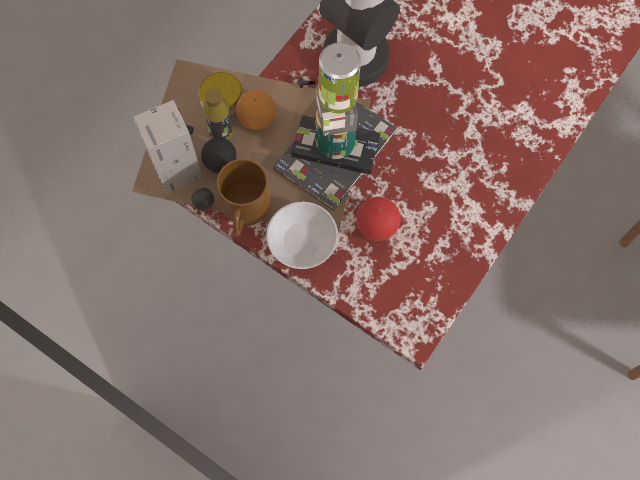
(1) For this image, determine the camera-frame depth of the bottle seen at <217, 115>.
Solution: 1.59 metres.
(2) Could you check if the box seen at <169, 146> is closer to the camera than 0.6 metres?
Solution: Nope.
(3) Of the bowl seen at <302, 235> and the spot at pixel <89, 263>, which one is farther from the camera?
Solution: The spot at pixel <89, 263>.
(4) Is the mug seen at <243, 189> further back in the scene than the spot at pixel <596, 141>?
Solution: Nope.
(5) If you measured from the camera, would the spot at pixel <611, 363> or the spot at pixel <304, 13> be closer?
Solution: The spot at pixel <611, 363>.
